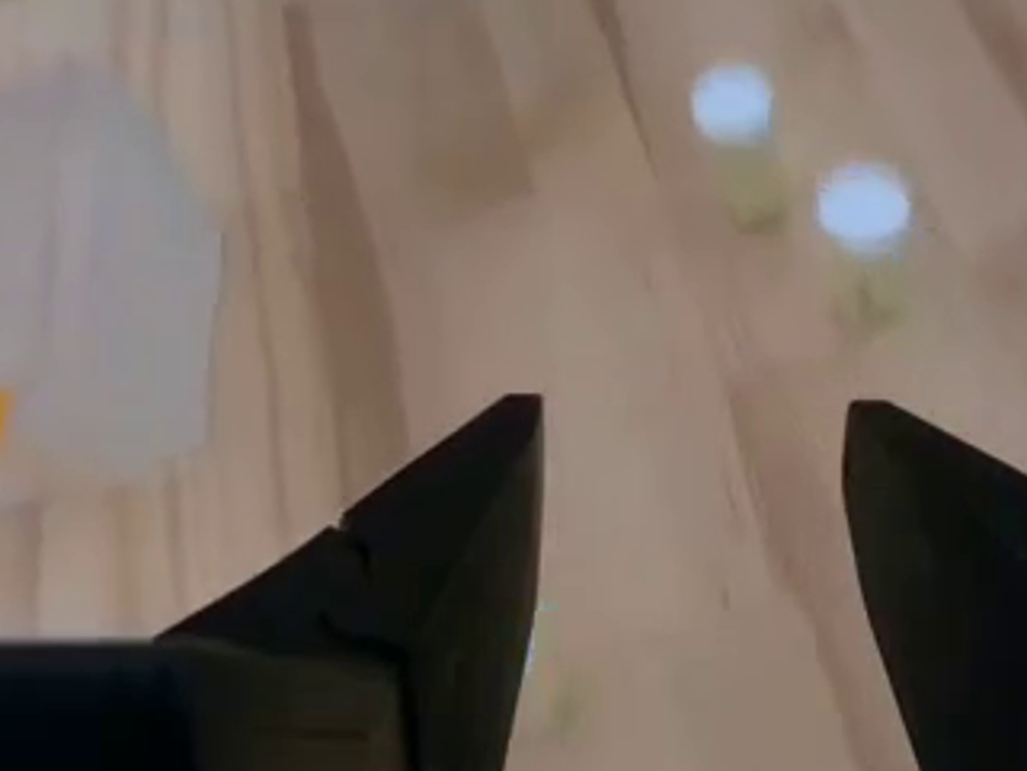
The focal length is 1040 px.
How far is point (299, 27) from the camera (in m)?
0.489
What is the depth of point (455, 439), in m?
0.093
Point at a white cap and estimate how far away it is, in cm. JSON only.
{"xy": [862, 199], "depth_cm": 30.6}
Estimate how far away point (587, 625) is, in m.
0.324
